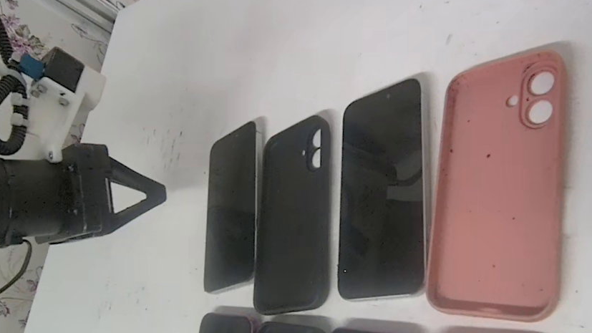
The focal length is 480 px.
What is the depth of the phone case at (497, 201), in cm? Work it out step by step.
Real size ~ 15.4 cm
Edge pixels: (492, 316), (504, 59)
Apparent size = sqrt((504 - 492)**2 + (316 - 59)**2) = 257 px
Distance = focal length * real size / apparent size = 480 * 15.4 / 257 = 28.8 cm
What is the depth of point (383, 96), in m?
0.362
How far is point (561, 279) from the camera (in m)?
0.260
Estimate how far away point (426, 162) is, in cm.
33.5
